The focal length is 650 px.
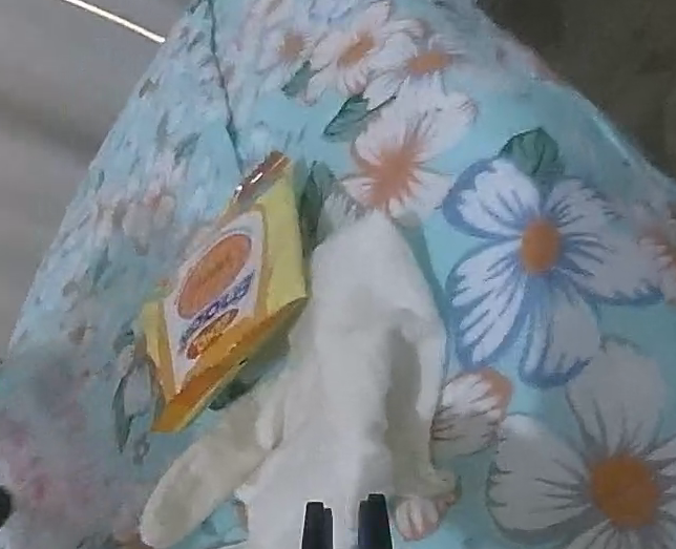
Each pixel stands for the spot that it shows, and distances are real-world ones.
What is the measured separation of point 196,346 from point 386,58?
14.3 cm

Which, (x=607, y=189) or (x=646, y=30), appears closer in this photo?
(x=607, y=189)

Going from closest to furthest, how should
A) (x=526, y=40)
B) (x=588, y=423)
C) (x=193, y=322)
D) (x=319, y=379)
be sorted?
(x=588, y=423)
(x=319, y=379)
(x=193, y=322)
(x=526, y=40)

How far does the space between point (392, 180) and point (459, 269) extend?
0.055 m

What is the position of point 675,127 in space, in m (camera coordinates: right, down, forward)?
(0.385, -0.181, 0.665)

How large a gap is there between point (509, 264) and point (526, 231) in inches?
0.42

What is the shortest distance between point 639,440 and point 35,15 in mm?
1215

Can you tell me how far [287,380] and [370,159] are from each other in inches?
3.61

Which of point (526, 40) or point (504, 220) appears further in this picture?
point (526, 40)

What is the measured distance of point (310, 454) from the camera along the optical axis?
0.616 feet

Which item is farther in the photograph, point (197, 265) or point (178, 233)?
point (178, 233)

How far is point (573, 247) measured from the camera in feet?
0.548

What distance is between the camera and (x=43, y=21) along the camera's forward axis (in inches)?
41.21

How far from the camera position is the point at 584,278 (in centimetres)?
16.0

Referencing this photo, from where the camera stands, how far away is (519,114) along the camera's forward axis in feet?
0.687

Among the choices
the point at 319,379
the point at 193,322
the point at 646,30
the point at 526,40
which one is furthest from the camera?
the point at 526,40

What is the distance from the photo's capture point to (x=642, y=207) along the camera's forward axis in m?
0.198

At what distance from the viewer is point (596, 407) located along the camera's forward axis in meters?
0.142

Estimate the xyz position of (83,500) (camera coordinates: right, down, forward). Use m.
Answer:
(-0.155, 0.133, 0.354)

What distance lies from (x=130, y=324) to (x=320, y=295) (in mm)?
190

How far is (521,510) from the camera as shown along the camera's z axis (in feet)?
0.479

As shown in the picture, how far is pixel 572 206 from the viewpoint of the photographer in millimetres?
177

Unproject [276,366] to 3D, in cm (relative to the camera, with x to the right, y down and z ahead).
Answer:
(-2.1, 3.2, 22.2)
